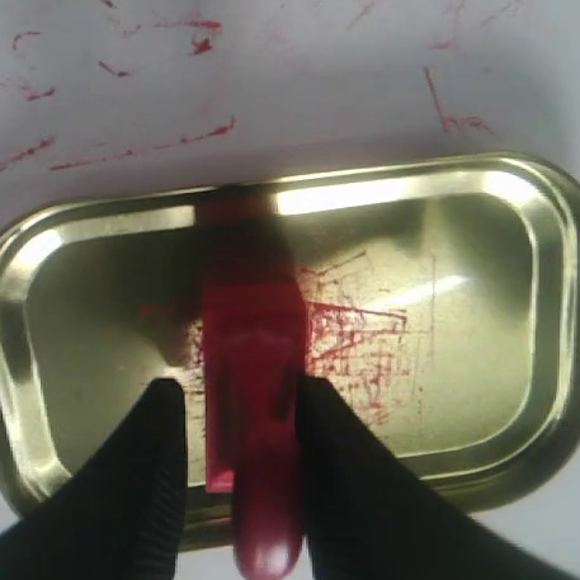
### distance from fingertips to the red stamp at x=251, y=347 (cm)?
1.5 cm.

